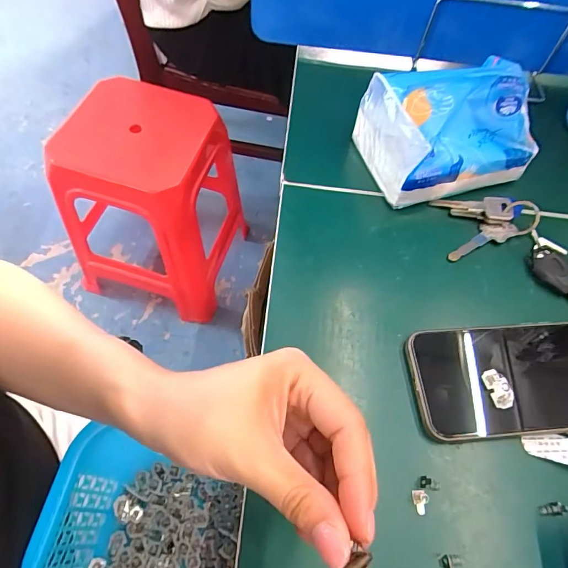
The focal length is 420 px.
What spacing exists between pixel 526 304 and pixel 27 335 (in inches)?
14.46

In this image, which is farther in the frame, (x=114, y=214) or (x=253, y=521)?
(x=114, y=214)

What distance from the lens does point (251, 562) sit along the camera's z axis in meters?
0.237

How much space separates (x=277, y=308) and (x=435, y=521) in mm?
175

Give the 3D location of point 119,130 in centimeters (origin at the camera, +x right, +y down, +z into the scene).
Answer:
(-31.5, -29.4, 80.3)

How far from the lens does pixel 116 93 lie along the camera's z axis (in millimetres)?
844

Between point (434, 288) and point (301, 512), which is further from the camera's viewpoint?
point (434, 288)

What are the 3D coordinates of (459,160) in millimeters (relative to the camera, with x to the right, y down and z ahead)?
(148, -104, 353)

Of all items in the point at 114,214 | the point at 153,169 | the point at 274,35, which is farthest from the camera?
the point at 114,214

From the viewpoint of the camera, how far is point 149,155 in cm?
77.9

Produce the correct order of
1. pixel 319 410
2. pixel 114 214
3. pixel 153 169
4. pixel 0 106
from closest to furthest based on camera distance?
pixel 319 410
pixel 153 169
pixel 114 214
pixel 0 106

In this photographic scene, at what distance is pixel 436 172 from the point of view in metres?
0.348

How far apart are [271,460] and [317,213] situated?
0.783 feet

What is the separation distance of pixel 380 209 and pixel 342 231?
0.047m

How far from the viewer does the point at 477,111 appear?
35.6 cm

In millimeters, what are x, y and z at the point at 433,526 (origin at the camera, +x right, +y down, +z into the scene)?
(92, 150, 258)

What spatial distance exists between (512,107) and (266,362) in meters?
0.309

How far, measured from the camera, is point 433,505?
26.4cm

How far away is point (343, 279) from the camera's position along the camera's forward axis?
0.340 m

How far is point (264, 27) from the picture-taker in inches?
18.42

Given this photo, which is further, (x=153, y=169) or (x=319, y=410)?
(x=153, y=169)

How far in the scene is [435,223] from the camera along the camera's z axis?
0.377 meters

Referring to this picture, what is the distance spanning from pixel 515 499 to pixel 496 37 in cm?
45.3
